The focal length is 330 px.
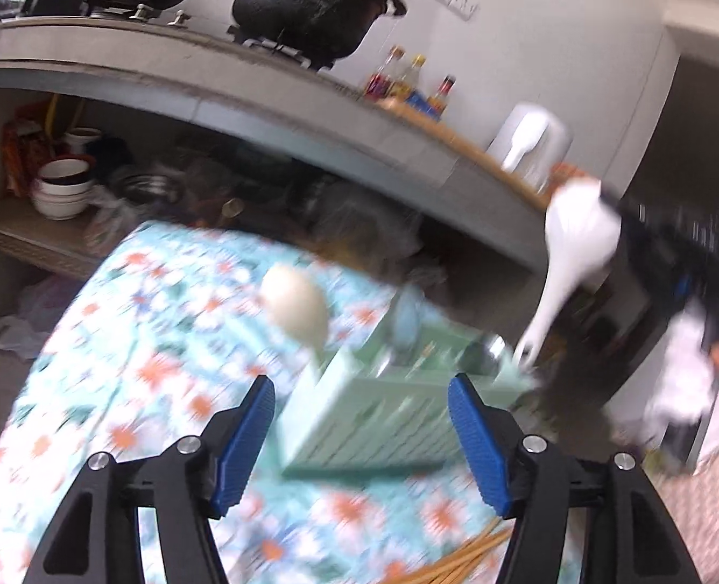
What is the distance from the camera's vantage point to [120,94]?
305mm

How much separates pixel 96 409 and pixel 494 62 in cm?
129.1

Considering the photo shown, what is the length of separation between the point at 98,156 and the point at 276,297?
86.8 centimetres

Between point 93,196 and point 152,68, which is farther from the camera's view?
point 93,196

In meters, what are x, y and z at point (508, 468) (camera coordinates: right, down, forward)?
(0.038, 0.045, 0.070)

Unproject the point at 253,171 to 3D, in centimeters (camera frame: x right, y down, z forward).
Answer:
(-26.9, -30.6, 77.3)

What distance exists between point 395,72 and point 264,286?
2.925 feet

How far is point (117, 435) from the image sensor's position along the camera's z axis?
16.9cm

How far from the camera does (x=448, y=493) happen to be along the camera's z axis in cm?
28.3

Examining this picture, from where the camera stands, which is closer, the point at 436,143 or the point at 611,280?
the point at 436,143

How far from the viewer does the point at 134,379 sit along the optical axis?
8.62 inches

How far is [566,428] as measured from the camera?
160.4 centimetres

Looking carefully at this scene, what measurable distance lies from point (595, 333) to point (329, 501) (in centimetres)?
493.3

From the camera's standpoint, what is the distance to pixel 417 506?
25.6 cm

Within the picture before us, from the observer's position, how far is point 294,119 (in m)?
0.377

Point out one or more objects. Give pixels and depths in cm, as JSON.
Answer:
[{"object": "cream spoon", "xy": [295, 305], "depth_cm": 20.7}, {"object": "floral tablecloth", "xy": [155, 332], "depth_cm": 27.2}, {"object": "mint-green utensil holder", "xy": [376, 414], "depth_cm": 20.7}, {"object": "grey counter", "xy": [199, 75], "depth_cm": 30.9}, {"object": "white spoon", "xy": [576, 246], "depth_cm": 21.6}]

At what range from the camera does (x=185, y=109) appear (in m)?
0.362

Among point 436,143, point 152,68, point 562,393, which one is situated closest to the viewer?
point 152,68
